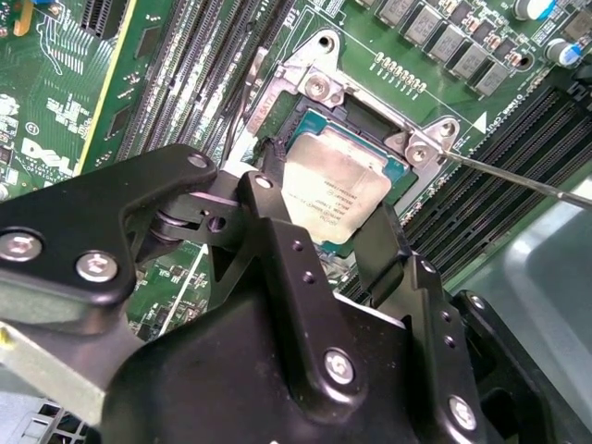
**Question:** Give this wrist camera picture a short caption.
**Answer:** A black robotic gripper reaches towards a processor on a green circuit board.

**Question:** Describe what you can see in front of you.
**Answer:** Your black jointed gripper is over a green computer motherboard, close to a silver-topped processor with long dark memory slots on either side.

**Question:** How far does the point at (x=370, y=149) lie from the point of view of this shot? Round it.
**Answer:** It's roughly 6 in from the lens.

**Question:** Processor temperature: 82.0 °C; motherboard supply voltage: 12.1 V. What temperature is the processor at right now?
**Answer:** The processor is at 82.0 °C.

**Question:** Measure how far point (x=420, y=370) and the cpu at (x=335, y=185) are from each other. Round it.
**Answer:** About 3 in, straight-line.

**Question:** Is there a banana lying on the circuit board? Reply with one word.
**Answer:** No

**Question:** Report the depth value at point (x=210, y=39). Round it.
**Answer:** About 5 in from the camera.

